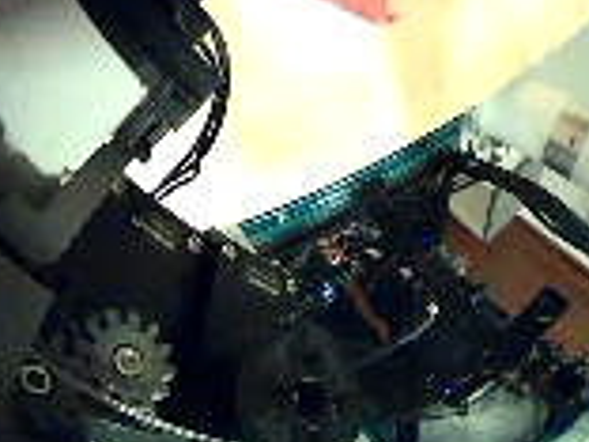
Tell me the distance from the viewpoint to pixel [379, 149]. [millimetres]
265
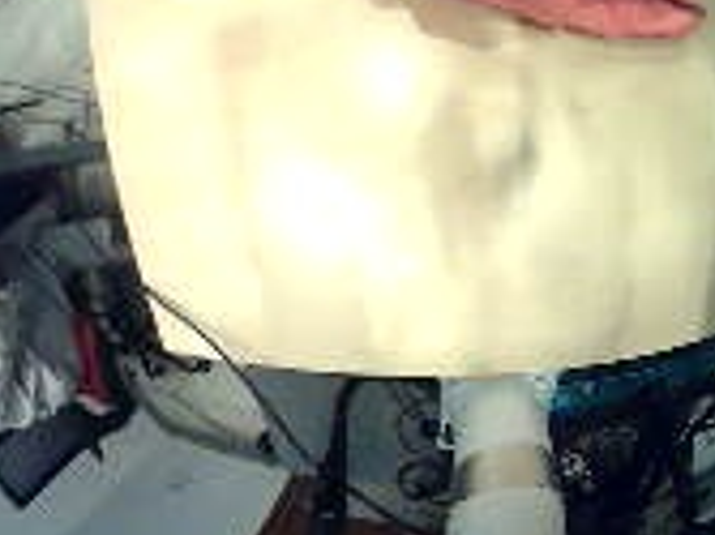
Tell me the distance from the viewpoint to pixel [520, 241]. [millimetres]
265
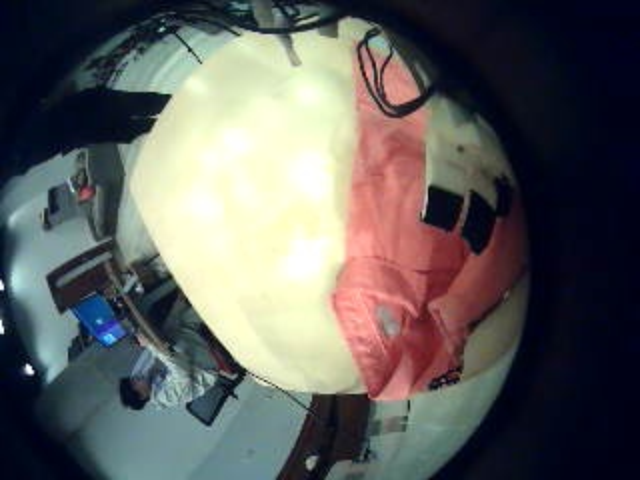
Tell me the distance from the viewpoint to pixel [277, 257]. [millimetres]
199
